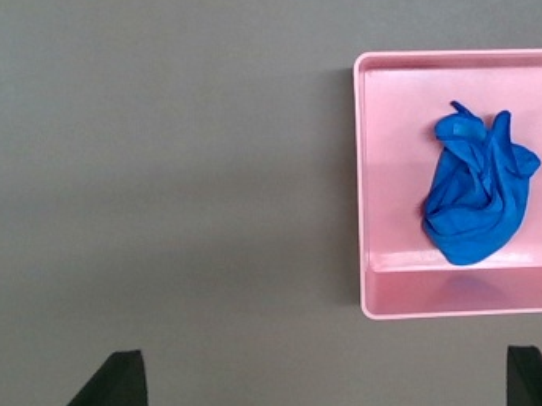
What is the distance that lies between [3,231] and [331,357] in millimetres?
371

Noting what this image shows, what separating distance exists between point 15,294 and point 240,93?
325 millimetres

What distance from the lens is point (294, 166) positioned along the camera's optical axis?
2.106ft

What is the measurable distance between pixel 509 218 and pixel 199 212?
32.0cm

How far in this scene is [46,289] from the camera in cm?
70.5

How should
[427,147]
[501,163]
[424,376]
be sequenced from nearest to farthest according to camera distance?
1. [501,163]
2. [427,147]
3. [424,376]

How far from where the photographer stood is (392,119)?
0.62 m

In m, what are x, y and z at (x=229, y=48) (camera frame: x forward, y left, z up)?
(0.624, 0.041, 0.158)

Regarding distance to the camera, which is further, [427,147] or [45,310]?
[45,310]

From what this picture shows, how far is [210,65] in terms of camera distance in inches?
24.84

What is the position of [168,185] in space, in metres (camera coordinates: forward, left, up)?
(0.663, 0.105, 0.020)

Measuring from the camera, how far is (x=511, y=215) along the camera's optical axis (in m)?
0.59

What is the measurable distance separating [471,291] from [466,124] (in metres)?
0.17

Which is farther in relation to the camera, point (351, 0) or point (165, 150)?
point (165, 150)

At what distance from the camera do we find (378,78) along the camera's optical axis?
0.61m

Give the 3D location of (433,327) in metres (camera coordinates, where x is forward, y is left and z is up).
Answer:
(0.659, -0.176, -0.135)

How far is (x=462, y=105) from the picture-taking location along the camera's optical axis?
60.3cm

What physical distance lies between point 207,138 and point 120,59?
11.9 cm

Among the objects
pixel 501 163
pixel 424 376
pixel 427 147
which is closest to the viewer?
pixel 501 163

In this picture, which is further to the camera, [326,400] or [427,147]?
[326,400]

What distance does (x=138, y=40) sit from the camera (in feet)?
2.08

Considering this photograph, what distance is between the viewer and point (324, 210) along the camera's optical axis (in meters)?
0.65

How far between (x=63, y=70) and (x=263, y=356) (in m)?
0.36
